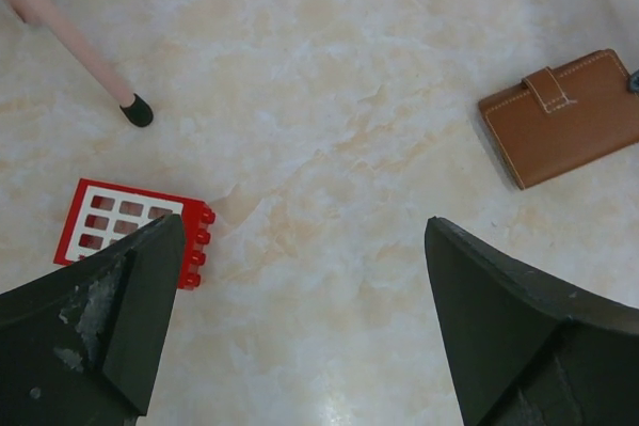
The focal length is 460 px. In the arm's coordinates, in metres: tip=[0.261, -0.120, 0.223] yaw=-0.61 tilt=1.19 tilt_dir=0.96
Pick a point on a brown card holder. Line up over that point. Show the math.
Brown card holder: pixel (568, 116)
Spot straight below the gripper: (300, 283)
Error right in the image ≈ 0.203 m
Error up in the image ≈ 0.118 m
Image right, in the arm's axes = (cos(yaw), sin(yaw)) = (cos(-0.61), sin(-0.61)) = (0.820, -0.573)
Image up, in the arm's axes = (-sin(yaw), cos(yaw)) = (0.573, 0.820)
Move = error right · image right + error up · image up = 0.203 · (0.820, -0.573) + 0.118 · (0.573, 0.820) = (0.234, -0.020) m
Target = tip + move = (0.261, -0.120) + (0.234, -0.020) = (0.495, -0.140) m
Length of the move = √(0.234² + (-0.020)²) = 0.235 m
Already lined up (within 0.02 m)? 0.235 ≥ 0.02, so no
